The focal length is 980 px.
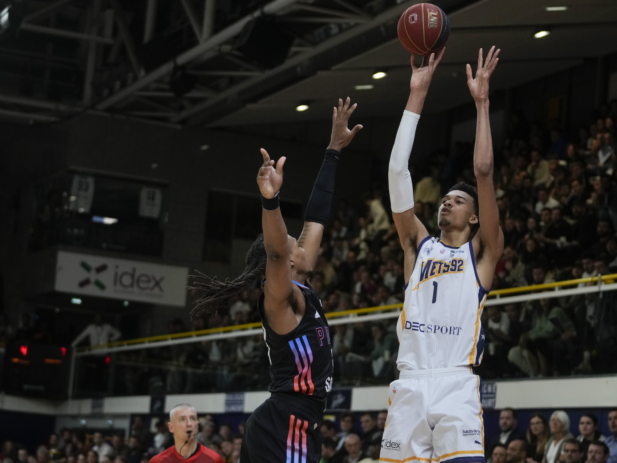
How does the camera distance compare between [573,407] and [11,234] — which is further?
[11,234]

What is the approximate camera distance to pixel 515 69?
16.9 m

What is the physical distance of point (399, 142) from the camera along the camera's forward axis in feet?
16.6

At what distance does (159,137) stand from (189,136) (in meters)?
0.68

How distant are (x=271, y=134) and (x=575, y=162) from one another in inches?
423

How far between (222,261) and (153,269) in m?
1.59

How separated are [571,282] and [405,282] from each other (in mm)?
5032

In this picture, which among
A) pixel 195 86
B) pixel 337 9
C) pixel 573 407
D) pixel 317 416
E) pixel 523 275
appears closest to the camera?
pixel 317 416

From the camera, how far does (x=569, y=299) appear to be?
385 inches

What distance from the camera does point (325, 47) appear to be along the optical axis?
15.7 meters

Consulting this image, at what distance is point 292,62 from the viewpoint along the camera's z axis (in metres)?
16.5

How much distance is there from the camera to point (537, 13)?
13.2m

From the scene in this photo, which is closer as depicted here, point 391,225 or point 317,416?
point 317,416

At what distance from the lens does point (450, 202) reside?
5012 mm

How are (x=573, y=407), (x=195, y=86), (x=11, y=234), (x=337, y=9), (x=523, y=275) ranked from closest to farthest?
1. (x=573, y=407)
2. (x=523, y=275)
3. (x=337, y=9)
4. (x=195, y=86)
5. (x=11, y=234)

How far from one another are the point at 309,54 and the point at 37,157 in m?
9.27

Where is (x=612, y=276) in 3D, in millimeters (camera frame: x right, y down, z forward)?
(2935, 439, 9499)

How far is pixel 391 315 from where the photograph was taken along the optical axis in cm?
1182

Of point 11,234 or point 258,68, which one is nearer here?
point 258,68

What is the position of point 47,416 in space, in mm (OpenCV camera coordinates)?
(-5604, 3961, 20933)

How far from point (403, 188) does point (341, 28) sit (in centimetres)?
1062

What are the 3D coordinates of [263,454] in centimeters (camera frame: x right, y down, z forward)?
(-22, 109, 479)

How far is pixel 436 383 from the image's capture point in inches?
186
